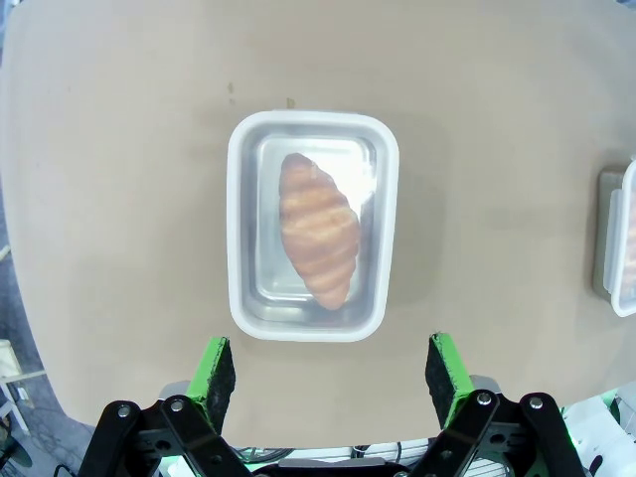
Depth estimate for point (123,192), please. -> 0.331 metres.
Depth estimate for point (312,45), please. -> 0.298 metres.
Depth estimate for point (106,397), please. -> 0.400 metres.
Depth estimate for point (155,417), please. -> 0.090 metres.
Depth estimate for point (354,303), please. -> 0.343 metres.
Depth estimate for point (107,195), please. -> 0.331 metres.
